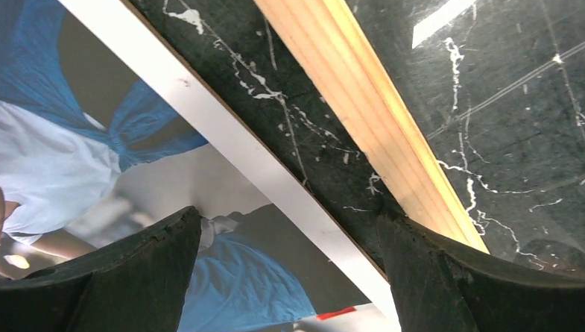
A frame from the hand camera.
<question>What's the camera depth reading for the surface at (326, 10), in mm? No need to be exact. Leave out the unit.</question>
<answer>102</answer>
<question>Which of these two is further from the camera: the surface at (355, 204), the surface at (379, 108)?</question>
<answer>surface at (355, 204)</answer>
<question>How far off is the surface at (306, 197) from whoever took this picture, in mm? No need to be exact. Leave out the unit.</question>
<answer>143</answer>
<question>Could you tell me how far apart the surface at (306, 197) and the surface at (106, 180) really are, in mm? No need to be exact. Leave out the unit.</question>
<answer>88</answer>
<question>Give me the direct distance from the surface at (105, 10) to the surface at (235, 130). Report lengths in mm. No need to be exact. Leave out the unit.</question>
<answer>57</answer>
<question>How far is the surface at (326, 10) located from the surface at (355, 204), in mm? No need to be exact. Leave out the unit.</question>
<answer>82</answer>
